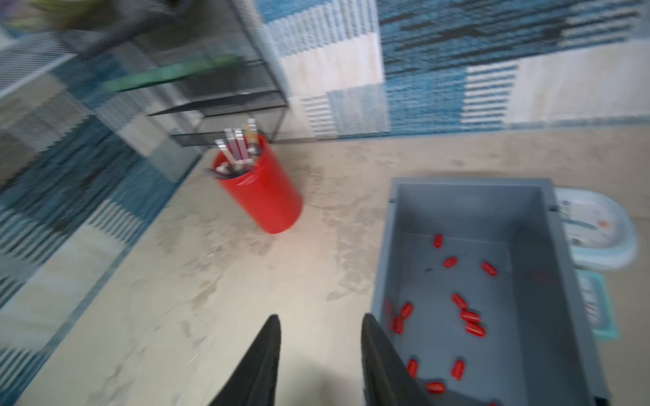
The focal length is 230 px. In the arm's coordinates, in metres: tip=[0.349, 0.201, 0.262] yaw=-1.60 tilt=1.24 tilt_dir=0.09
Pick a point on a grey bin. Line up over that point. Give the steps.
Grey bin: pixel (533, 362)
Spot straight below the gripper: (392, 395)
Error right in the image ≈ 0.142 m
Error up in the image ≈ 0.018 m
Image right, in the arm's axes = (cos(yaw), sin(yaw)) = (cos(-1.60), sin(-1.60)) = (-0.029, -1.000)
Image up, in the arm's axes = (-sin(yaw), cos(yaw)) = (1.000, -0.029)
Move = error right × image right + error up × image up = 0.142 × (-0.029, -1.000) + 0.018 × (1.000, -0.029) = (0.014, -0.143) m
New position = tip + move = (0.349, 0.201) + (0.014, -0.143) = (0.363, 0.058) m
Length of the move = √(0.014² + (-0.143)²) = 0.144 m
Lined up before moving (within 0.02 m)? 0.144 ≥ 0.02, so no
